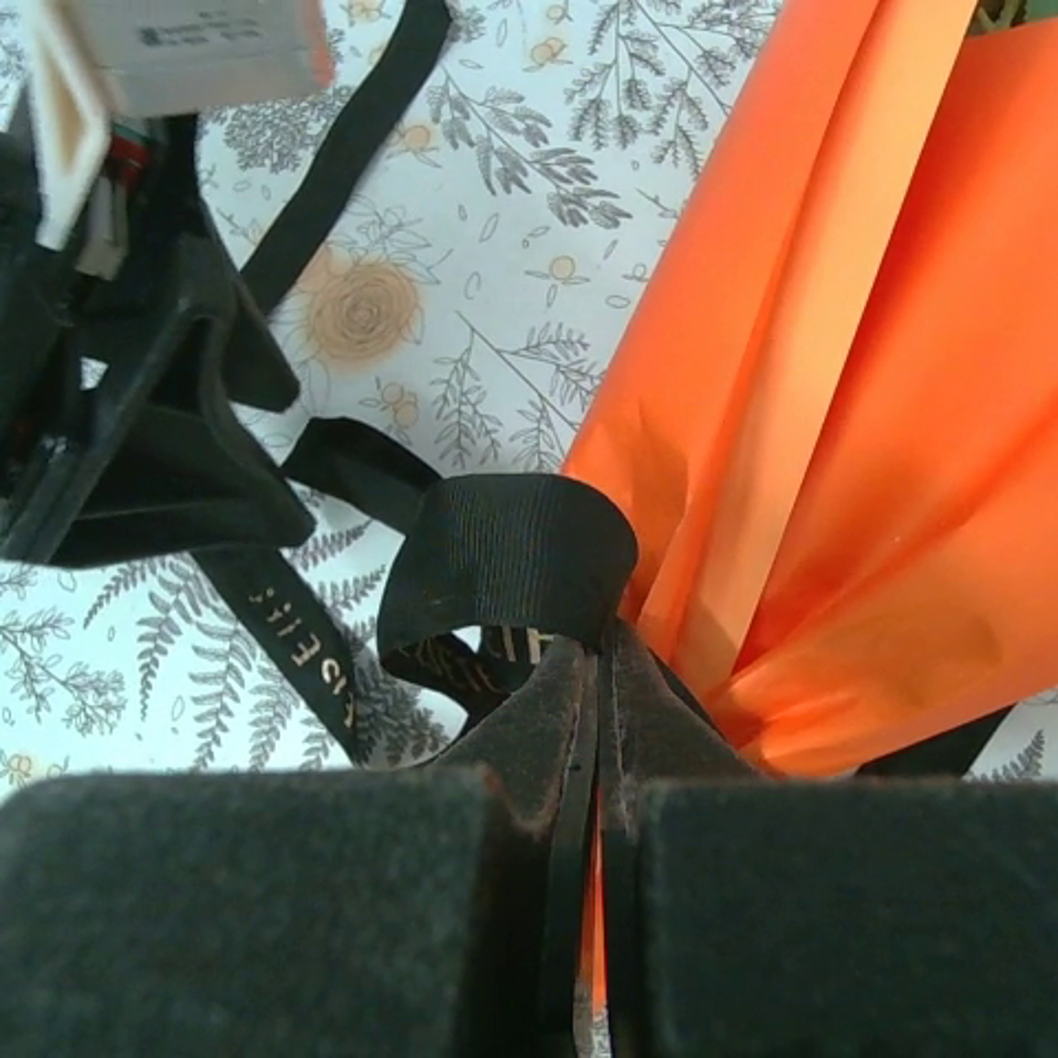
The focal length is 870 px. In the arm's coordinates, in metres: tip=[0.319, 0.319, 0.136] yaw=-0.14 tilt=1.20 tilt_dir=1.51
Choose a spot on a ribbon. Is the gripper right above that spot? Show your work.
Ribbon: at (510, 552)
Spot straight below the gripper: (678, 714)
Offset right in the image: about -0.017 m
Offset up in the image: about 0.016 m
Image right, in the arm's axes = (cos(yaw), sin(yaw)) = (cos(-0.14), sin(-0.14)) = (0.990, -0.140)
Image up, in the arm's axes = (-sin(yaw), cos(yaw)) = (0.140, 0.990)
Move = offset right * image right + offset up * image up = -0.017 * (0.990, -0.140) + 0.016 * (0.140, 0.990) = (-0.015, 0.018) m
Target = tip + move = (0.319, 0.319) + (-0.015, 0.018) = (0.304, 0.337) m
Distance to move = sqrt((-0.015)^2 + 0.018^2) = 0.023 m
Lined up (within 0.02 m)? 0.023 >= 0.02, so no
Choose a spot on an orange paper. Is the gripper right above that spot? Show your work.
Orange paper: at (1006, 397)
Spot straight below the gripper: (678, 714)
Offset right in the image: about 0.092 m
Offset up in the image: about 0.074 m
Image right, in the arm's axes = (cos(yaw), sin(yaw)) = (cos(-0.14), sin(-0.14)) = (0.990, -0.140)
Image up, in the arm's axes = (-sin(yaw), cos(yaw)) = (0.140, 0.990)
Move = offset right * image right + offset up * image up = 0.092 * (0.990, -0.140) + 0.074 * (0.140, 0.990) = (0.101, 0.060) m
Target = tip + move = (0.319, 0.319) + (0.101, 0.060) = (0.420, 0.379) m
Distance to move = sqrt(0.101^2 + 0.060^2) = 0.117 m
Lined up (within 0.02 m)? 0.117 >= 0.02, so no
